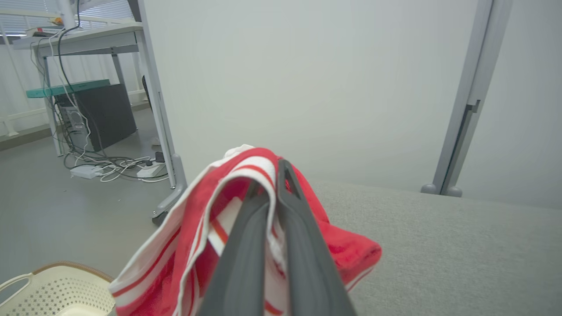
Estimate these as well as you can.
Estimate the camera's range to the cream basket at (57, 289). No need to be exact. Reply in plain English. From where the picture was taken, the cream basket at (57, 289) is about 52 cm away.
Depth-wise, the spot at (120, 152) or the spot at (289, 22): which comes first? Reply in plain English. Comparing the spot at (120, 152) with the spot at (289, 22), the nearer to the camera is the spot at (289, 22).
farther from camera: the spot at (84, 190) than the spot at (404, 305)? yes
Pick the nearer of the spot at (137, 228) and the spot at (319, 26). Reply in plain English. For the spot at (137, 228) versus the spot at (319, 26), closer to the camera is the spot at (319, 26).
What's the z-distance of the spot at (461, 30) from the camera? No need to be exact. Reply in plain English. Along the camera's viewing axis, the spot at (461, 30) is 49 cm out.
